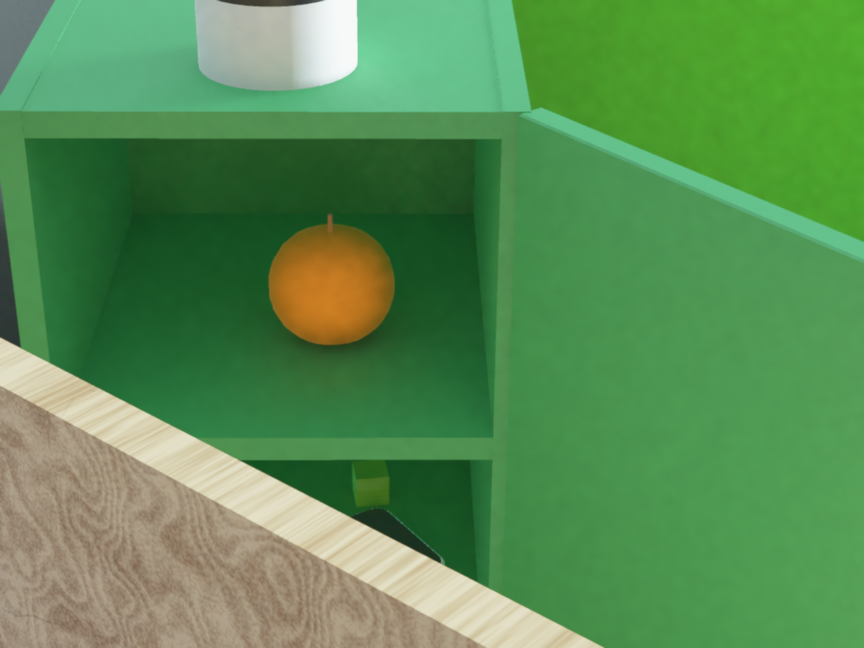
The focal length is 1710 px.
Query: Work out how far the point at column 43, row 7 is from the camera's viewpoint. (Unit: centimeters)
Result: 140.7
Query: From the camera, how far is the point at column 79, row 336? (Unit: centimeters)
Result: 90.1
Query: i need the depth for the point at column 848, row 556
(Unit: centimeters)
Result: 69.1
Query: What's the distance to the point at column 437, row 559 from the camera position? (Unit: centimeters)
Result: 103.5
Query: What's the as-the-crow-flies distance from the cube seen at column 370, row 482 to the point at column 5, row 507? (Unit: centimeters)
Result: 51.1
